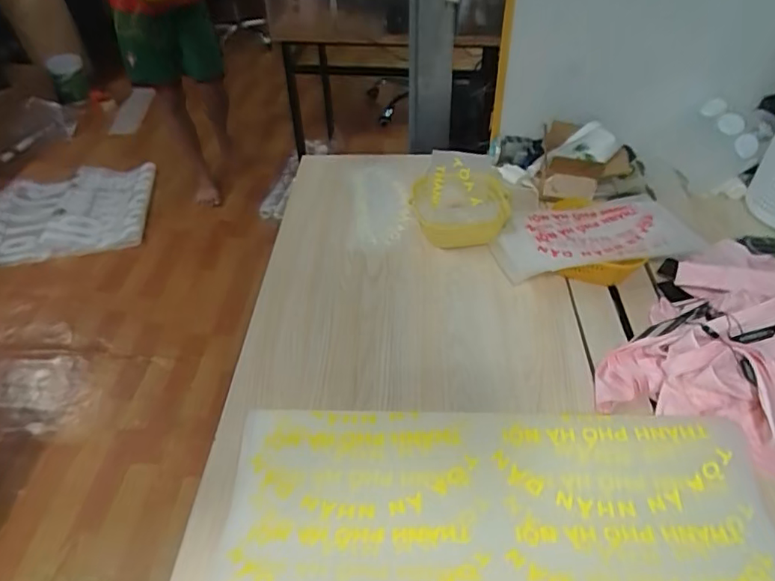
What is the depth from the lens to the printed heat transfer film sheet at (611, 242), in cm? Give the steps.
Opposite edges: (492, 253), (680, 220)
Real span parallel to the image plane ≈ 32.2 cm
Span in the image = sqrt((680 - 492)^2 + (253 - 220)^2) = 191 px
Focal length ≈ 550 px
Distance from the camera = focal length * real span / span in the image = 550 * 32.2 / 191 = 92.7 cm
